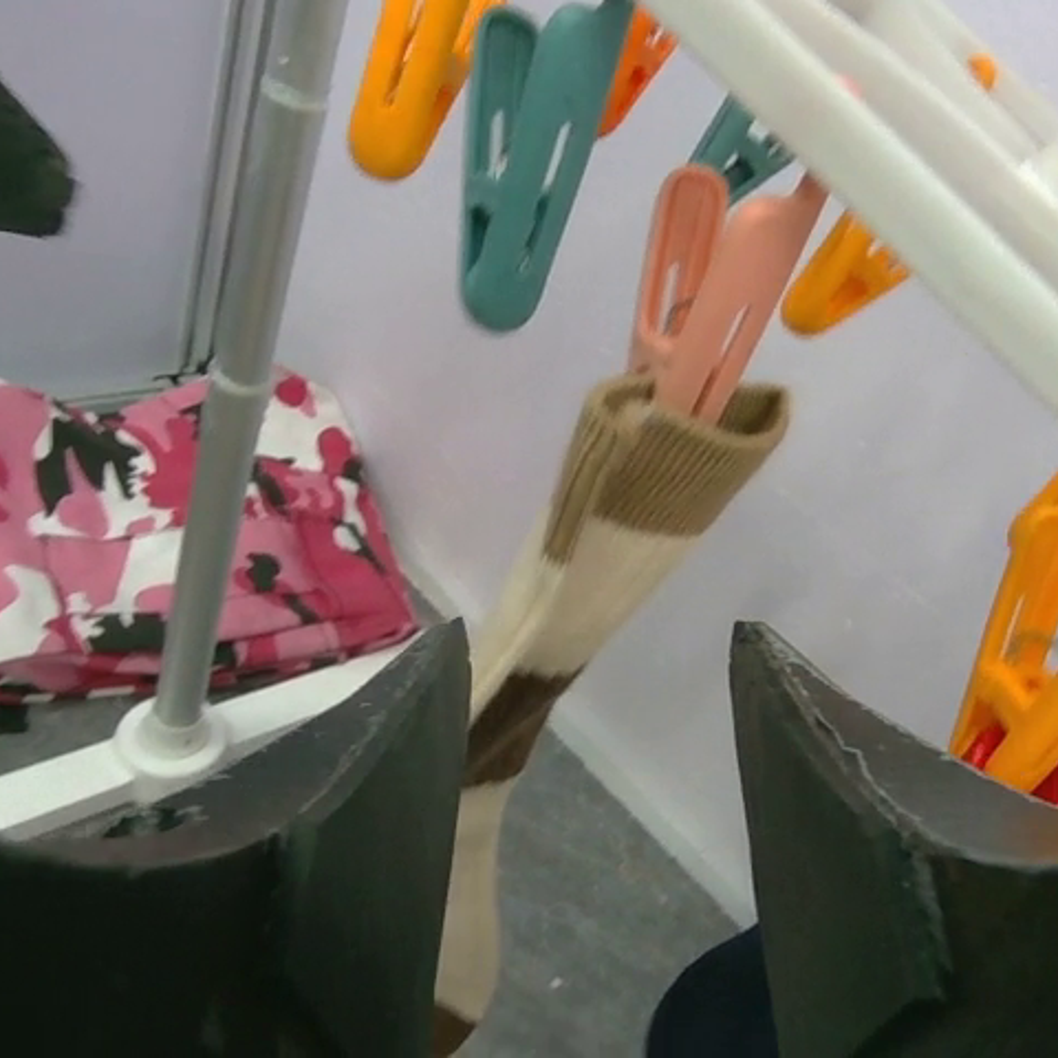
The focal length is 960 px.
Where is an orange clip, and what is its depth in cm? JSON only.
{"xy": [721, 258], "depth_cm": 16.5}
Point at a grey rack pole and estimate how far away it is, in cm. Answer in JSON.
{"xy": [190, 622], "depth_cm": 45.4}
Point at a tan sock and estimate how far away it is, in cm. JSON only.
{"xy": [657, 463], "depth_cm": 16.5}
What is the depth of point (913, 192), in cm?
14.0
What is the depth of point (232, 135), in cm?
75.0
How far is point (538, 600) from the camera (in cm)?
17.1
